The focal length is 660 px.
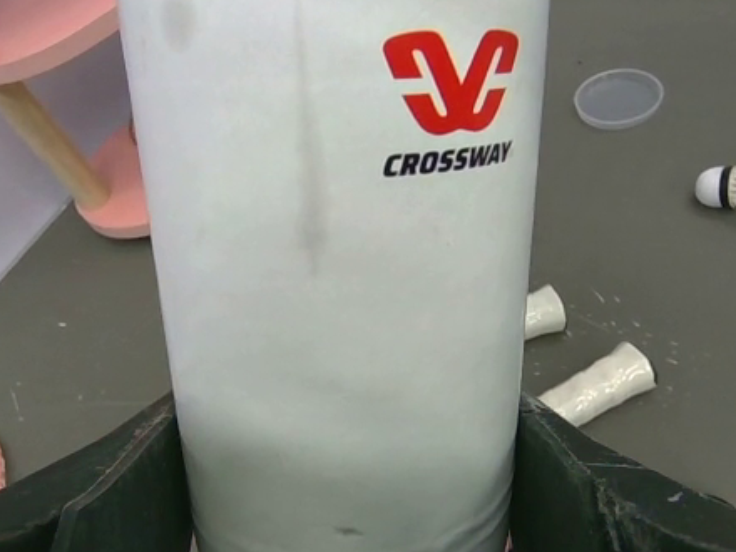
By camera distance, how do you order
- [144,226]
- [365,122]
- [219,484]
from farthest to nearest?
1. [144,226]
2. [219,484]
3. [365,122]

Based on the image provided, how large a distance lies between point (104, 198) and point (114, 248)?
47 millimetres

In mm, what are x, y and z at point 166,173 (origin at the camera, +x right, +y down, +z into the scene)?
(-27, -14, 89)

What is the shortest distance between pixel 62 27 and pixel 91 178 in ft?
0.528

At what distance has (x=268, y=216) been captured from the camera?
8.3 cm

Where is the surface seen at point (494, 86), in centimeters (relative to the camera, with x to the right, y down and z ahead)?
(1.6, -2.4, 8.5)

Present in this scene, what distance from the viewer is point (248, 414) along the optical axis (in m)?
0.094

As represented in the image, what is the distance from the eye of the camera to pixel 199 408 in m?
0.100

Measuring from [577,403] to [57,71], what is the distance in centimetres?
61.3

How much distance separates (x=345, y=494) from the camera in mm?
96

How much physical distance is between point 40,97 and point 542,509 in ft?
2.329

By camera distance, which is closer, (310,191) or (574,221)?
(310,191)

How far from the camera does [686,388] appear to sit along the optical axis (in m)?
0.381

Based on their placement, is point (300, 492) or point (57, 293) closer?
point (300, 492)

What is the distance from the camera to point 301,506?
97 mm

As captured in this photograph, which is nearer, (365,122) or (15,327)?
(365,122)

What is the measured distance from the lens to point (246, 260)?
86mm

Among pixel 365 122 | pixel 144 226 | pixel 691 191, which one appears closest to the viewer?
pixel 365 122

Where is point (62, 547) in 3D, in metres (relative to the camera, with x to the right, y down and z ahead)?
(-0.035, 0.031, 0.072)

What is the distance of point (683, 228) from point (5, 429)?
532mm

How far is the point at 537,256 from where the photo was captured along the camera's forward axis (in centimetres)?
47.1

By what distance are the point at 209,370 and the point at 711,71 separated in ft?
1.846

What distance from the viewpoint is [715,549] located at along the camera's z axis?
0.061m
